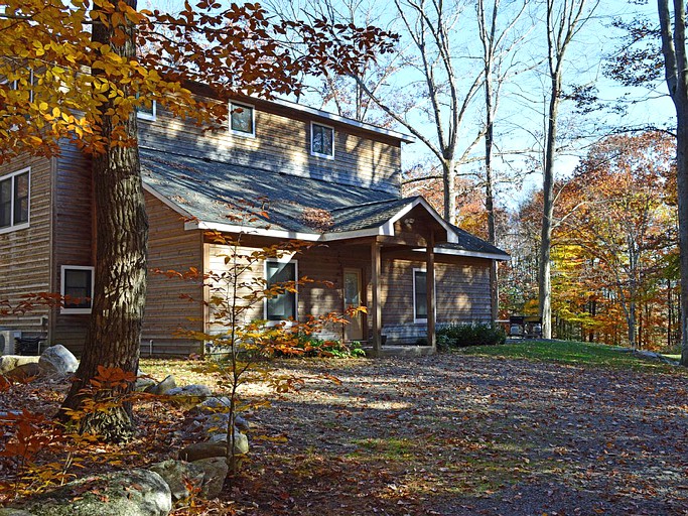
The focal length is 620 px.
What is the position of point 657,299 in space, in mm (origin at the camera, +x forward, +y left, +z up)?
(31766, -15994, -2134)

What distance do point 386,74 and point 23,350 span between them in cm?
2354

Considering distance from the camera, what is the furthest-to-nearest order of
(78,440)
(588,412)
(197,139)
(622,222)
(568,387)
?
(622,222) > (197,139) > (568,387) > (588,412) > (78,440)

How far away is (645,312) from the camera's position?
3600cm

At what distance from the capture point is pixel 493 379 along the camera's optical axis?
39.1 feet

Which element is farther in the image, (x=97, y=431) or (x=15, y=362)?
(x=15, y=362)

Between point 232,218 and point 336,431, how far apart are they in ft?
9.63

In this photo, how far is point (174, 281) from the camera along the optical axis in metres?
14.4

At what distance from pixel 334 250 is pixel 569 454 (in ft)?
35.5

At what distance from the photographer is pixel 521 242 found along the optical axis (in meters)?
40.5

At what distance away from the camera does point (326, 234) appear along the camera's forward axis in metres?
15.4

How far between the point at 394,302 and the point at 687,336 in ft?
25.5

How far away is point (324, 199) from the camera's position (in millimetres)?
18938

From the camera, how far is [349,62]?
7.82m

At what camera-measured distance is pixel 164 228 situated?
14.5 meters

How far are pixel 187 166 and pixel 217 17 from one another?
10.4 m

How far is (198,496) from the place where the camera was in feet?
15.9

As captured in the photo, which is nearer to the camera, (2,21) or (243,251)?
(2,21)

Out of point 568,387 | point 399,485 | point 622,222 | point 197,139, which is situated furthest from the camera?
point 622,222

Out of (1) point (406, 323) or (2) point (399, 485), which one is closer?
(2) point (399, 485)

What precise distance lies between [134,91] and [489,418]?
5.92m

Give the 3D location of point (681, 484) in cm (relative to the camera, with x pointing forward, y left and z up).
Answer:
(573, -311, -208)

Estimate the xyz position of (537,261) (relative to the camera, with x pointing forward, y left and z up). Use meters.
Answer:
(38.66, -12.02, -0.22)
